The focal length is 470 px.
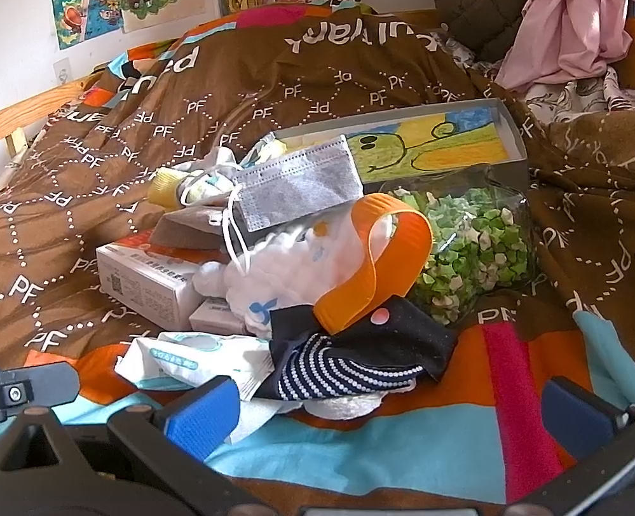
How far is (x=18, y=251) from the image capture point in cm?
46.0

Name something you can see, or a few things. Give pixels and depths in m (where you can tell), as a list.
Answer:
- grey face mask (295,190): 0.335 m
- shallow grey box (512,136)
- white plush toy (283,272): 0.333 m
- dark striped sock (346,365): 0.256 m
- orange strap (377,262): 0.294 m

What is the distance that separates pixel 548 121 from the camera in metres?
0.54

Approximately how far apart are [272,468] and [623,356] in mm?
196

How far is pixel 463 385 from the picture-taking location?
0.836 ft

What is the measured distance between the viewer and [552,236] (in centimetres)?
34.7

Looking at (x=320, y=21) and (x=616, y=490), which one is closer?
(x=616, y=490)

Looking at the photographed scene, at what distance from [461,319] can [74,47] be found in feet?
4.90

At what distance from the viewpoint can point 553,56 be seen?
0.58 metres

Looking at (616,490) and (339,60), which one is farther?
(339,60)

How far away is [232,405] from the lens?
12.4 cm

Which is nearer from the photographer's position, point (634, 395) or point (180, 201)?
point (634, 395)

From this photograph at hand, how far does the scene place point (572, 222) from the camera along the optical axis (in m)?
0.38

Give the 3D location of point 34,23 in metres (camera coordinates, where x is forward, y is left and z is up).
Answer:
(1.223, 0.982, 0.768)

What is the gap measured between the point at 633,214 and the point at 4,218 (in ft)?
2.16

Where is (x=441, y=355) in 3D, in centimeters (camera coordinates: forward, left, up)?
(26.2, -7.1, -5.7)

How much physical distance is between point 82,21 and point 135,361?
141.5 cm

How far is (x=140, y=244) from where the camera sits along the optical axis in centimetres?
42.7
